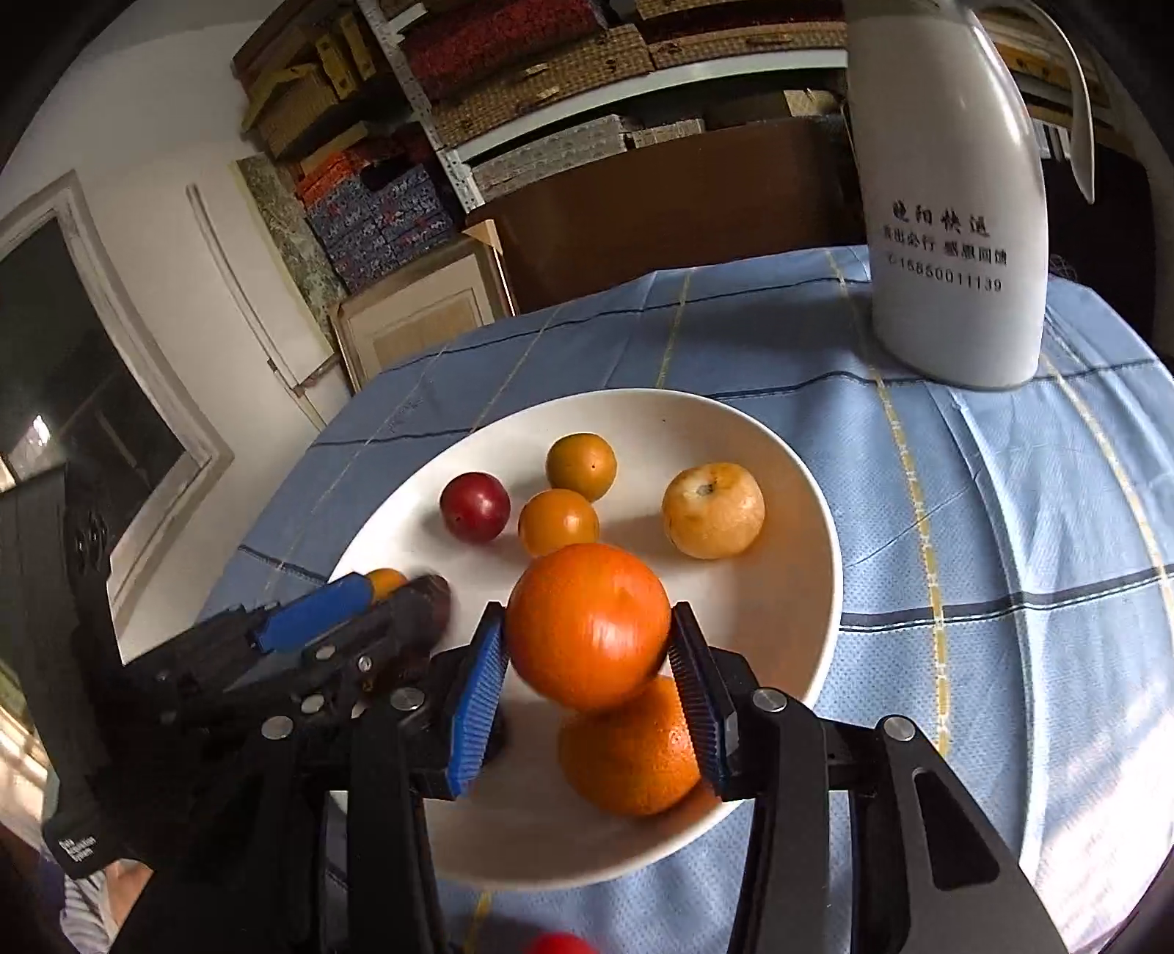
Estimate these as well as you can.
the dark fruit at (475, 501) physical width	37 mm
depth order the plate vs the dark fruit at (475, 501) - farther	the dark fruit
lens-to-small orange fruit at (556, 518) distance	196 mm
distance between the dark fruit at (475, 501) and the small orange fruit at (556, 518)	55 mm
